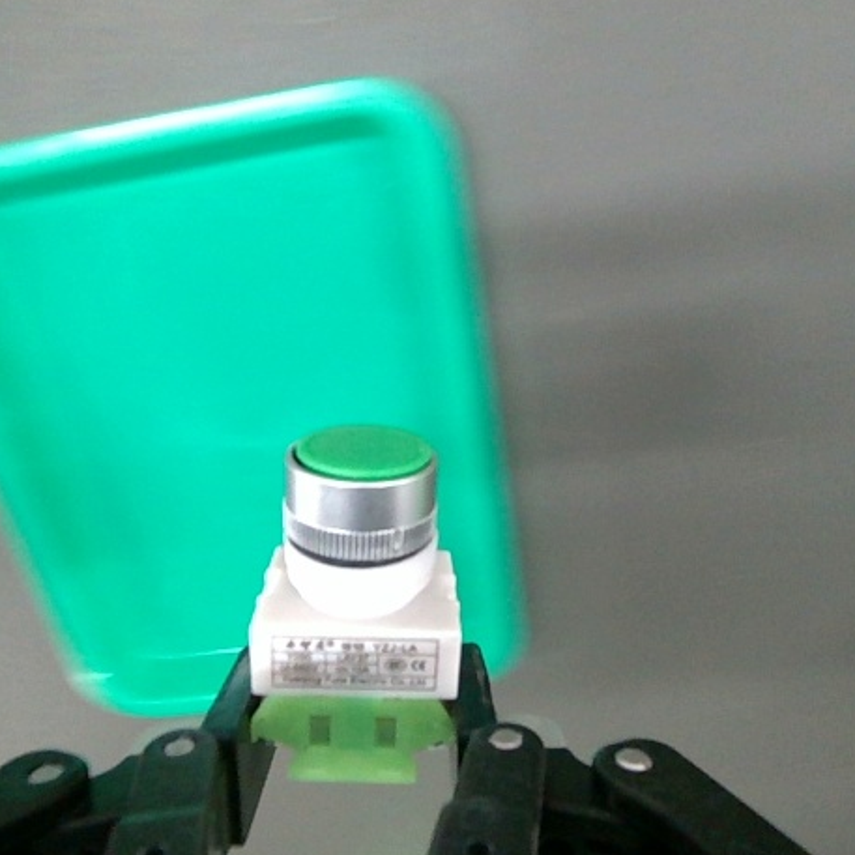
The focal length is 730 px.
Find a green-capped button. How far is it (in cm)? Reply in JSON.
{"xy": [341, 453], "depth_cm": 13.4}
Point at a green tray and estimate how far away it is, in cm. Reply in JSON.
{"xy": [150, 300], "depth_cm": 37.4}
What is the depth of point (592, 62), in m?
0.320
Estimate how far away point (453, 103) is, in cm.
32.9
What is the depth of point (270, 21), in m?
0.319
